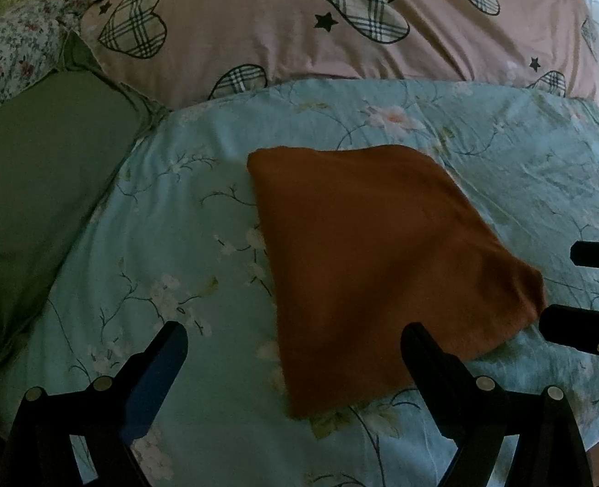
What's the depth to the spot at (226, 56)? Reply in plain English.
Answer: I'd estimate 0.483m.
How much is the distance from the spot at (79, 291) to the spot at (226, 56)? Reply in plain English.
Answer: Roughly 0.513m.
The spot at (79, 291) is further than the spot at (307, 472) by how much? Reply in plain English.
Answer: 0.127m, approximately.
